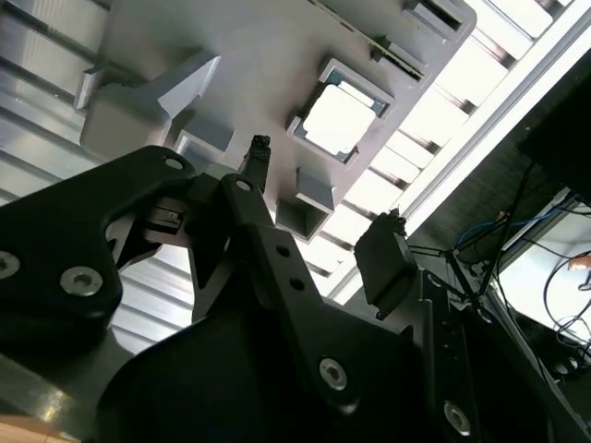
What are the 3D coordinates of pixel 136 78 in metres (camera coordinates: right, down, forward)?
(-0.116, -0.104, 0.269)

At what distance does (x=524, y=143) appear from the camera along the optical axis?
115.7 cm

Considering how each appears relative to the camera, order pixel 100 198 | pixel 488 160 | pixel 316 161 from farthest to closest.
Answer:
pixel 488 160 > pixel 316 161 > pixel 100 198

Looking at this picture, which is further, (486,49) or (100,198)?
(486,49)

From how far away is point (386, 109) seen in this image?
0.265 m

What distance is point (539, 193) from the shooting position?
4.053 ft

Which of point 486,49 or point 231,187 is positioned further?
point 486,49

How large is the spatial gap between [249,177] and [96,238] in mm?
57

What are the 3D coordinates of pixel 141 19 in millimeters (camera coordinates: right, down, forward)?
(-104, -137, 248)

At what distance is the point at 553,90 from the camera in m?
1.085

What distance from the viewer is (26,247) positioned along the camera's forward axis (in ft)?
0.204

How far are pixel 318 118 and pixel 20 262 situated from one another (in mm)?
232

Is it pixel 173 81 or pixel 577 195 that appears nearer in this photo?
pixel 173 81

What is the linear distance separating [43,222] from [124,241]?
2.5 centimetres

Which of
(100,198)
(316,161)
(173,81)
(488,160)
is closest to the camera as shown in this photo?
(100,198)

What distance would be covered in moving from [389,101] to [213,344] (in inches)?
9.37

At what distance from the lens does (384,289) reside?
13.0 centimetres

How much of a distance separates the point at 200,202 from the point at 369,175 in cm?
23.2

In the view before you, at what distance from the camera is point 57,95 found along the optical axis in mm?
283

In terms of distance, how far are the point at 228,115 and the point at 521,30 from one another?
21.8 cm

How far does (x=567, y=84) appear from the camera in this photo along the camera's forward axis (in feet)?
3.524

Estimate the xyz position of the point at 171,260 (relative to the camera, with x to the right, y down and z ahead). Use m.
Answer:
(-0.124, 0.041, 0.369)

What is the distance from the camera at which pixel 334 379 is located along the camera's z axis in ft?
0.210
